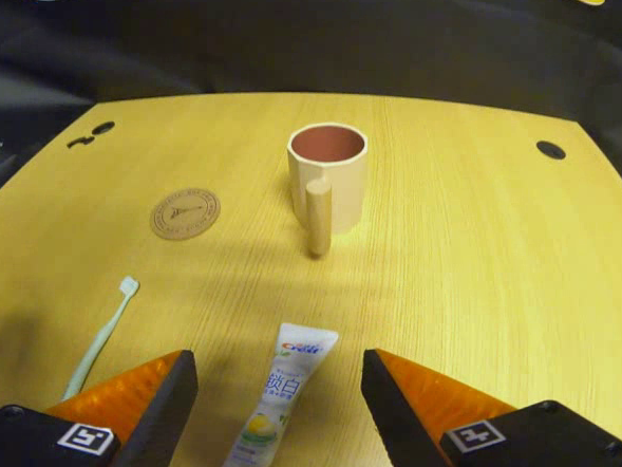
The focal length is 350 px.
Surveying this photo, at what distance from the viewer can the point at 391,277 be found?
33.1 centimetres

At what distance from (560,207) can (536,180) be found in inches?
2.56

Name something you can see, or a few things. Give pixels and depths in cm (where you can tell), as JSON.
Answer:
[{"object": "wooden desktop", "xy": [497, 282], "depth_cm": 31.2}, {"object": "pale green toothbrush", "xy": [104, 334], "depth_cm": 28.7}, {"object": "white toothpaste tube", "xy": [275, 419], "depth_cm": 23.1}, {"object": "beige cup", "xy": [330, 176]}, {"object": "round brown coaster", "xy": [185, 212], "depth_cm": 41.5}]

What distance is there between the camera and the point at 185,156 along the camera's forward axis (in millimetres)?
514

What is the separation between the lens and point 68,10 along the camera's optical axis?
38.9 centimetres

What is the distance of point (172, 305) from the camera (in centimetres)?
31.9

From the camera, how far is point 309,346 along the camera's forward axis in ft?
0.922

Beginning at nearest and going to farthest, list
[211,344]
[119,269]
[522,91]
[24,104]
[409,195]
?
[211,344] < [119,269] < [409,195] < [522,91] < [24,104]

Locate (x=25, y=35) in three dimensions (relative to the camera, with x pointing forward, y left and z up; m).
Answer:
(0.421, 0.619, 0.485)

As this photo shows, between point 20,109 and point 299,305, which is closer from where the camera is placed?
point 299,305

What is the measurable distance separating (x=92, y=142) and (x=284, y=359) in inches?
25.18

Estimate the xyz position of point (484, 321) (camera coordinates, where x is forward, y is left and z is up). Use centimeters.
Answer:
(28.4, -16.4, -9.6)

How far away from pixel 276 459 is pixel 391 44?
25.06 inches

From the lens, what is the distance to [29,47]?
0.454 meters

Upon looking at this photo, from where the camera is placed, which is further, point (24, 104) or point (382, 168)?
point (24, 104)

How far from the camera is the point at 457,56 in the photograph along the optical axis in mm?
474

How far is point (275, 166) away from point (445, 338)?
1.122ft

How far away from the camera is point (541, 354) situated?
24.9 centimetres
